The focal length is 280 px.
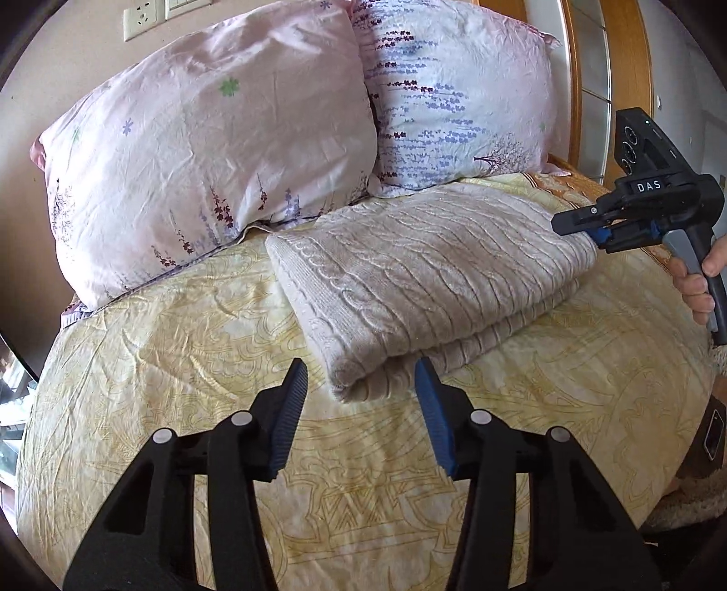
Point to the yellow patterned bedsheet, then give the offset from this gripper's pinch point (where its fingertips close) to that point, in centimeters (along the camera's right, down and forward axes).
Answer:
(182, 364), offset (-15.5, 2.4, 7.0)

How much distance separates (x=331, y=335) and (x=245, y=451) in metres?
0.082

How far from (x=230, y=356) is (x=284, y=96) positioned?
288 millimetres

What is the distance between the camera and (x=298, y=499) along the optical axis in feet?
0.383

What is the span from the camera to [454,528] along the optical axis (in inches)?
3.73

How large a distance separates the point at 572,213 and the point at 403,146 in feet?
0.960

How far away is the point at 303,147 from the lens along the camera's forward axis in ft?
0.998

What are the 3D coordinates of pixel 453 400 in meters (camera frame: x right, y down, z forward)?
(0.031, 0.035, 0.085)

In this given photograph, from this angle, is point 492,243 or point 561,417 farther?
point 492,243

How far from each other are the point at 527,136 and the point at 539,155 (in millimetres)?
59

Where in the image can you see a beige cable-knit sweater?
(423, 268)

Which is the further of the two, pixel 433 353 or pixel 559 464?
pixel 433 353

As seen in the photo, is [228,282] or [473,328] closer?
[473,328]

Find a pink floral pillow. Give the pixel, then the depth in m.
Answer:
[205, 150], 0.243 m

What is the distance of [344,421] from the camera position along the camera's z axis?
15.2 cm

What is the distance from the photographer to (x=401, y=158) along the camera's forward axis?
39.4cm

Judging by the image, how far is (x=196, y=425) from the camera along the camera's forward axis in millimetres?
154

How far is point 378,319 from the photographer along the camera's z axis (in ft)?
0.469

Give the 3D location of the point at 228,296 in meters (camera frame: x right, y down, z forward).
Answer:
(-0.139, 0.000, 0.267)

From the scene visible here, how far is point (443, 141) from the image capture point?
37.6cm
